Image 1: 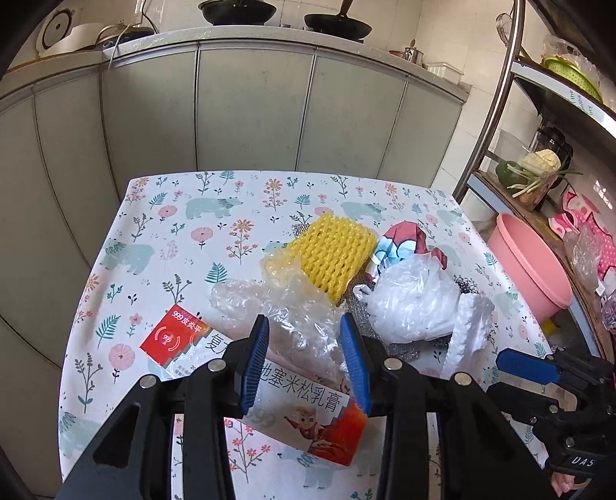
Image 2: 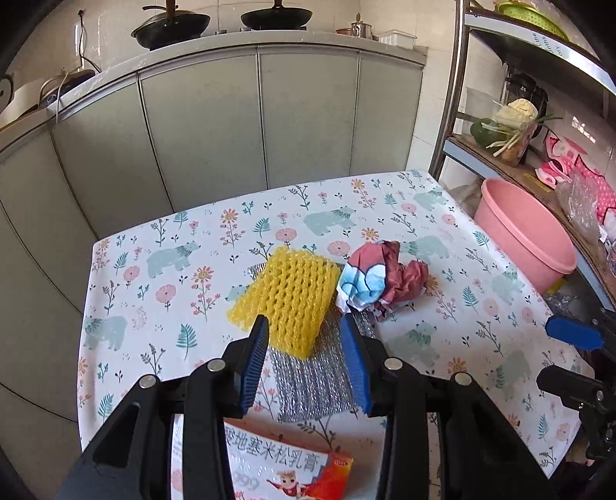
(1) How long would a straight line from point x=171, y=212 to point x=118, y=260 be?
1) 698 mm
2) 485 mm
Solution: 1
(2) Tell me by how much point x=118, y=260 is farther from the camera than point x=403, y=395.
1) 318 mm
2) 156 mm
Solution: 2
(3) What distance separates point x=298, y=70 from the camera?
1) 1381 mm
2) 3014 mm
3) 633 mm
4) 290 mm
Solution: 3
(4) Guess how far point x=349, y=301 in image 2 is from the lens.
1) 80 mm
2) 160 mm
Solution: 2
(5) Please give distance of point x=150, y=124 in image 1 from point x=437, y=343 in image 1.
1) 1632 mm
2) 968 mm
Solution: 2
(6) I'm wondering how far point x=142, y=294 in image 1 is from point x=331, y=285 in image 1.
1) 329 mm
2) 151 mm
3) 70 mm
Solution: 2
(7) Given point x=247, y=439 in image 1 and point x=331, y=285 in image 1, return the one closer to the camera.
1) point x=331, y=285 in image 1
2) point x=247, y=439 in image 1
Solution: 2
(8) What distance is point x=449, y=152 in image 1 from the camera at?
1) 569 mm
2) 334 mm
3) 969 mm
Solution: 3
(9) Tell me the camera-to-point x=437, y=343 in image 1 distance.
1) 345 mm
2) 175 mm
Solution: 2
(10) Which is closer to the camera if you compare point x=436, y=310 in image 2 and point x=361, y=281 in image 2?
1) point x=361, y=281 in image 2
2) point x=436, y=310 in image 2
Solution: 1
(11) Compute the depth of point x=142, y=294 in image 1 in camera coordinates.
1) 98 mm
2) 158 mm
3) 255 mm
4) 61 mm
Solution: 2
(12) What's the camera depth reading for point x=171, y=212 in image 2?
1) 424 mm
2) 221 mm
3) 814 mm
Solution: 3
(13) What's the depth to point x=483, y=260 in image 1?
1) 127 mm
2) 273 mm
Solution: 2
